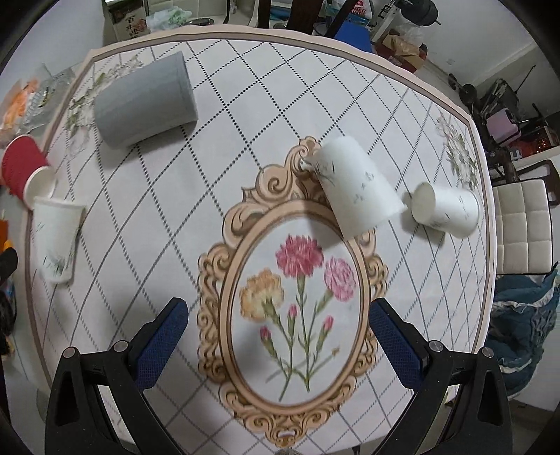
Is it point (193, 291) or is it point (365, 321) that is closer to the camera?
point (193, 291)

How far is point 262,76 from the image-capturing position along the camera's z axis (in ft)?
0.76

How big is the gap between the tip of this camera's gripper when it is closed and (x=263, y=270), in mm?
88

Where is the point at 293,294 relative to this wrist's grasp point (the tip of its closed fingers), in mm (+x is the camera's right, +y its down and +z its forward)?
(15, 23, 89)

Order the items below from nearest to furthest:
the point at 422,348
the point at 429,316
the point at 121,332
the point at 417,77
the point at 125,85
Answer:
1. the point at 422,348
2. the point at 125,85
3. the point at 121,332
4. the point at 429,316
5. the point at 417,77

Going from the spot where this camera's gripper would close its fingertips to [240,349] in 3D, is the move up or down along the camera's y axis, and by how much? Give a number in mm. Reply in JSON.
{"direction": "down", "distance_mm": 82}

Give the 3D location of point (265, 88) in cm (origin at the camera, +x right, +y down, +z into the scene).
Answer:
(-1.6, -19.2, 23.0)

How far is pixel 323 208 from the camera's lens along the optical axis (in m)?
0.23

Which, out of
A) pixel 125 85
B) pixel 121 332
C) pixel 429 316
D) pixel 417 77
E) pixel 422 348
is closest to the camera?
pixel 422 348

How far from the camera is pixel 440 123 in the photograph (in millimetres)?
287

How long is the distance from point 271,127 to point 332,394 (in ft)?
1.11

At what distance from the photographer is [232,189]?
0.707ft

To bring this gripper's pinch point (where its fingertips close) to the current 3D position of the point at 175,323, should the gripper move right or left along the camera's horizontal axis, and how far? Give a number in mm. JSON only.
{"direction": "left", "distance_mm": 53}

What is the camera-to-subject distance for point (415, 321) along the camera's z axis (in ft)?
0.80

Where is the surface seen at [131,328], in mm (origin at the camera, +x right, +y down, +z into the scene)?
(-166, 102, 186)

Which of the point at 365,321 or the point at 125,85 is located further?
the point at 365,321

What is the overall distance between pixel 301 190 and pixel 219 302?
144mm

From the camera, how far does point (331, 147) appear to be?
0.605 feet

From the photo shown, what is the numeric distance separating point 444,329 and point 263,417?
0.31 m

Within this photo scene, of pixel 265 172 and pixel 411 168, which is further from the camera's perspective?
pixel 411 168

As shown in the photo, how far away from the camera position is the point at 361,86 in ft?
0.84

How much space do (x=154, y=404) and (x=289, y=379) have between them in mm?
181

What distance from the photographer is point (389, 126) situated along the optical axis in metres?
0.26

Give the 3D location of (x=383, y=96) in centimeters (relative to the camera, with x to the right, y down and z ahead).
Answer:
(17.0, -22.9, 26.3)

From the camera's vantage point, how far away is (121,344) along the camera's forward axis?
6.3cm

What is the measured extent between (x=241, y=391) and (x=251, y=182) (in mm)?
236

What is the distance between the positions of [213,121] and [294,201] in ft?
0.44
